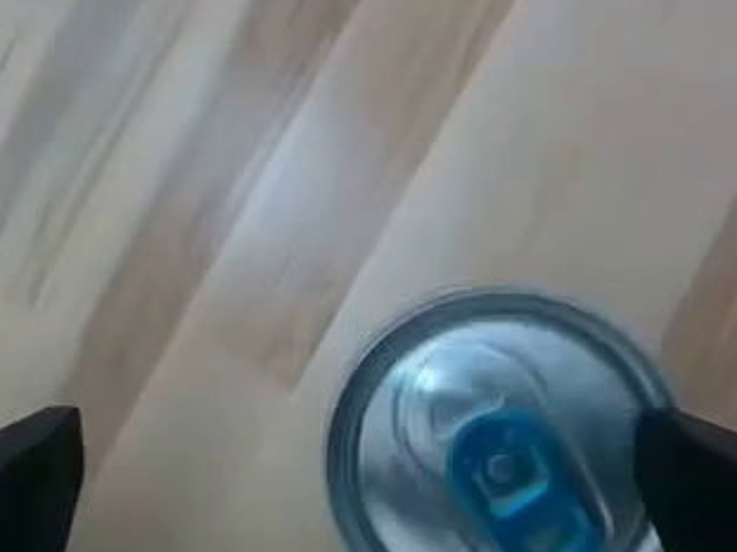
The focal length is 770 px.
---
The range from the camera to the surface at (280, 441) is 246 millimeters.
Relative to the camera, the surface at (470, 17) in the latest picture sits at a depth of 242 millimeters.
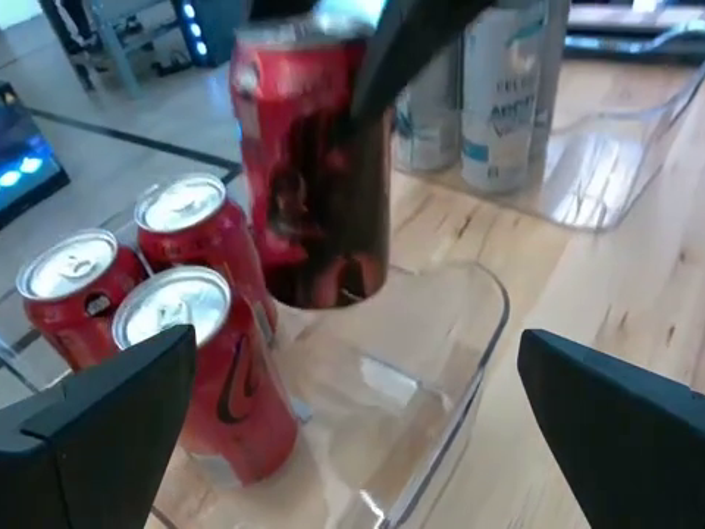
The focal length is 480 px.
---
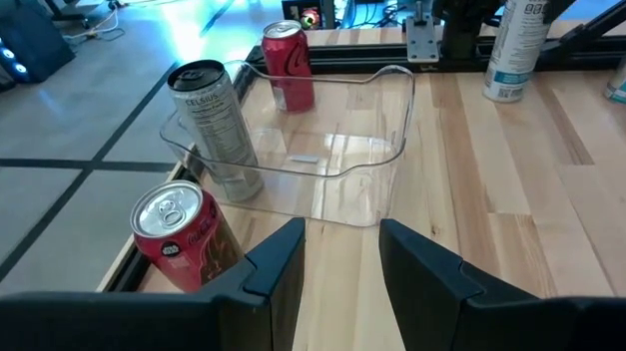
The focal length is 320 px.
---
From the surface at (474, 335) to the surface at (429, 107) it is 475 millimeters.
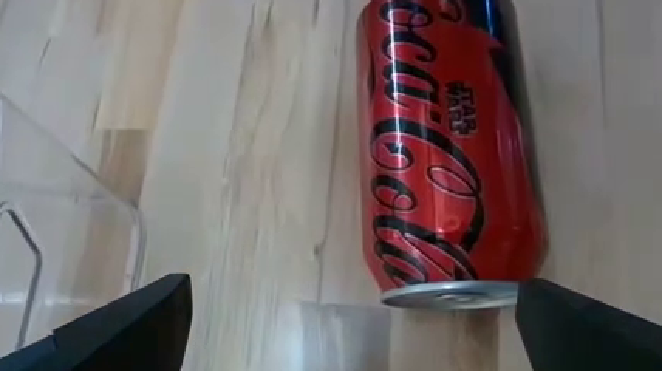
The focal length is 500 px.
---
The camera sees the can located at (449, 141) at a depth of 166 millimeters.
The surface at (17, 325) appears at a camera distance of 241 millimeters.
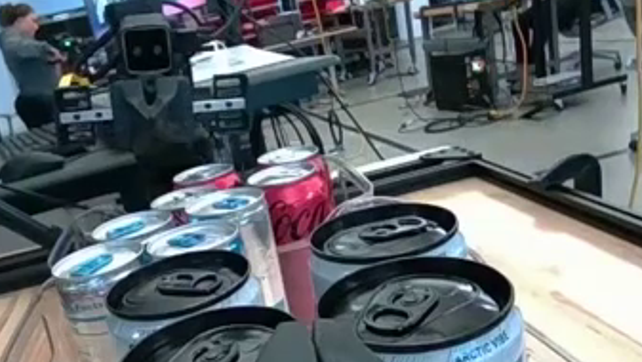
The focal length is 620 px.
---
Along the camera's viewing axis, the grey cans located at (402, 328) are 166 millimeters out.
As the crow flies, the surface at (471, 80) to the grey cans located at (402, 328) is 5426 millimeters.
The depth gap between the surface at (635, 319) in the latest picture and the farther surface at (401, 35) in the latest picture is 5409 millimeters.
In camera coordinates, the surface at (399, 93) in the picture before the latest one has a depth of 177 millimeters.
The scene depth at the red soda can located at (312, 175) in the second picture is 176 millimeters.
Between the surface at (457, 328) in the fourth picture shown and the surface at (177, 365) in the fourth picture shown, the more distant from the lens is the surface at (457, 328) in the fourth picture shown.
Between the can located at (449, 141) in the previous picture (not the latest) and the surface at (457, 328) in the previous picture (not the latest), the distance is 85 millimeters.
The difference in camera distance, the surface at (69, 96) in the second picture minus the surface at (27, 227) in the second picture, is 1158 millimeters.
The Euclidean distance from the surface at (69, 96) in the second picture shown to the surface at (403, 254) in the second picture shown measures 3734 millimeters.
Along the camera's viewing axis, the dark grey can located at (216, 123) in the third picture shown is 314 millimeters out.
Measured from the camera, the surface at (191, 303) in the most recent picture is 201 millimeters away.
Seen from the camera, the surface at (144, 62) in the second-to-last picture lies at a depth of 285 millimeters.
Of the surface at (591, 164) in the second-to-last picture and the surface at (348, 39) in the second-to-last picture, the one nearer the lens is the surface at (591, 164) in the second-to-last picture.
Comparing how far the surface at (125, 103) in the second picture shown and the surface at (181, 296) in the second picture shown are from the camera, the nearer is the surface at (181, 296) in the second picture shown.
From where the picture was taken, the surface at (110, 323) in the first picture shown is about 250 millimeters away.
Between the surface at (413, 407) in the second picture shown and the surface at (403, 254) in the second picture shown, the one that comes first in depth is the surface at (413, 407) in the second picture shown.
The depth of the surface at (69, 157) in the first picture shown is 252 millimeters.
